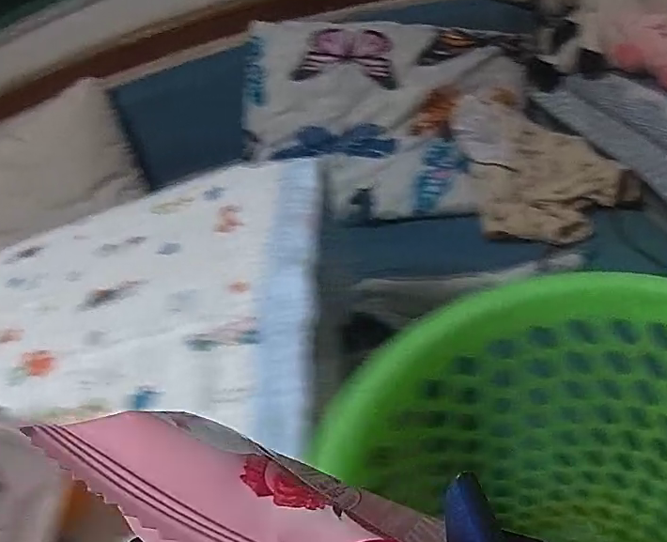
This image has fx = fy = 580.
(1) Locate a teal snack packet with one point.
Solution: I can't see the teal snack packet here.
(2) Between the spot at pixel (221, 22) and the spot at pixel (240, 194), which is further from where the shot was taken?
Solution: The more distant is the spot at pixel (221, 22).
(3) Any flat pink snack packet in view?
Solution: Yes
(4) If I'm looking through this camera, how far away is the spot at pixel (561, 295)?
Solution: About 11.1 in.
